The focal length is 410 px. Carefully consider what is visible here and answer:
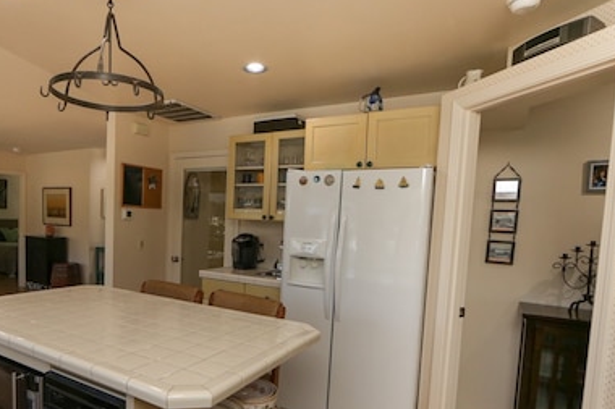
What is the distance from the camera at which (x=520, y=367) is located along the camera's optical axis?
9.19 ft

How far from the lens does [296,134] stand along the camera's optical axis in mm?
3365

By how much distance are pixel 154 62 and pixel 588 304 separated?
3.12m

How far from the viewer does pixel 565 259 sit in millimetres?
2989

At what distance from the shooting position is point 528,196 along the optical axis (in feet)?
10.2

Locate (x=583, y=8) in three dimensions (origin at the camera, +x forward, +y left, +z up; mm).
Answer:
(2211, -1160, 837)

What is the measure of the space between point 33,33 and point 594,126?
3408 millimetres

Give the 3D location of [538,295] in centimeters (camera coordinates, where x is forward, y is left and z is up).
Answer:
(304, -147, -62)

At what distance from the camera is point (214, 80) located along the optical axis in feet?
9.80

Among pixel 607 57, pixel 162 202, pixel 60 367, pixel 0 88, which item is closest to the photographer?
pixel 60 367

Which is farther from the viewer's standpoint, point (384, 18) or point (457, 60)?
point (457, 60)

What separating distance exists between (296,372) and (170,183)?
2405 mm

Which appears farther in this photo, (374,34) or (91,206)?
(91,206)

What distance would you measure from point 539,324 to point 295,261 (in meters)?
1.48

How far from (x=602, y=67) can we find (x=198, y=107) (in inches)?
106

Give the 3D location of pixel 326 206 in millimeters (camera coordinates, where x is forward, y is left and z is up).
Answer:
(2816, -89, -23)

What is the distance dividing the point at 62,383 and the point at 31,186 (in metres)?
6.96

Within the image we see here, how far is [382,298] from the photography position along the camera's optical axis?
262 cm

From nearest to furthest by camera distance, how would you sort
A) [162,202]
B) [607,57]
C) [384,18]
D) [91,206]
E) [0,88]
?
[607,57] → [384,18] → [0,88] → [162,202] → [91,206]

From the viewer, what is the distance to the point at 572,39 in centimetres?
199

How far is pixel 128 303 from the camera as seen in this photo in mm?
1998

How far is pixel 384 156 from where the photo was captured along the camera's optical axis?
9.20 ft

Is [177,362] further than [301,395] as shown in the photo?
No
